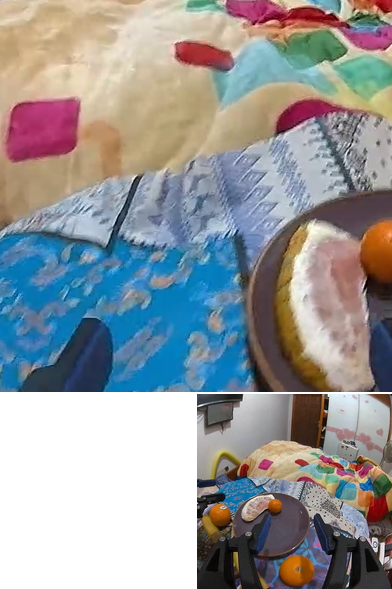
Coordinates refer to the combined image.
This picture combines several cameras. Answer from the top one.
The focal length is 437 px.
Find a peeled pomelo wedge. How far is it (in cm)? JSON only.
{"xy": [329, 315], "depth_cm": 21.0}
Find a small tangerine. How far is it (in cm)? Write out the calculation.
Position in the image: (389, 251)
Endpoints: (390, 220), (390, 286)
Apparent size = 286 - 220 = 66 px
Real size ≈ 3.8 cm
Depth = focal length * real size / apparent size = 437 * 3.8 / 66 = 25.2 cm
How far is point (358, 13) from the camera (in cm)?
89.9
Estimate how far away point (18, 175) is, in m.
0.445
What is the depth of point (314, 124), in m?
0.419
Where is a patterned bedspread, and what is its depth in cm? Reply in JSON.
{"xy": [114, 294], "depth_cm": 25.3}
